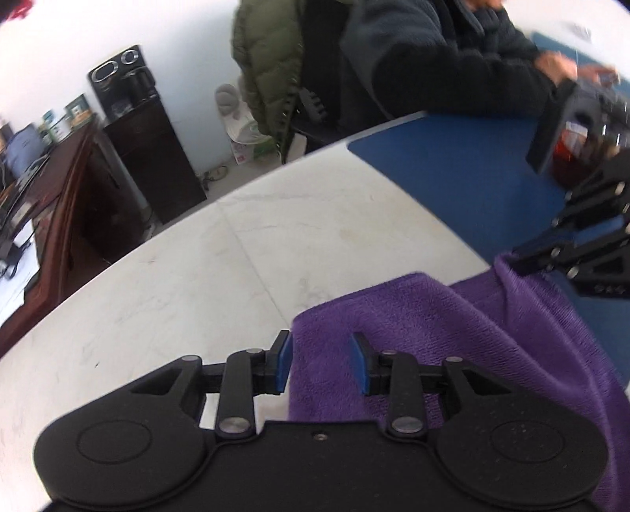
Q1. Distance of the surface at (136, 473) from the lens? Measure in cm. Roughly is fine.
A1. 4 cm

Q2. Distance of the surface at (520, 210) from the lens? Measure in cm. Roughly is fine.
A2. 24 cm

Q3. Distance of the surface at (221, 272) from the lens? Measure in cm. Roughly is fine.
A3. 24 cm

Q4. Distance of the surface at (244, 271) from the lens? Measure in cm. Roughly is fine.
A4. 24 cm

